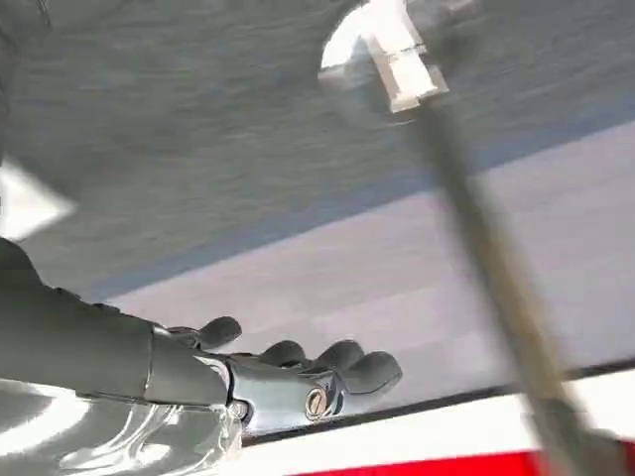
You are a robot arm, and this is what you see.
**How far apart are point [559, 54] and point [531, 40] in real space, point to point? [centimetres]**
8 cm

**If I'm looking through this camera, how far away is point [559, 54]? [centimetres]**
95 cm

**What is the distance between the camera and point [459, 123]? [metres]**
1.05 m

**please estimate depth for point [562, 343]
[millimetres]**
2126 mm

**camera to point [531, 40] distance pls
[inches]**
36 in

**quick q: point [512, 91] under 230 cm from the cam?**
yes

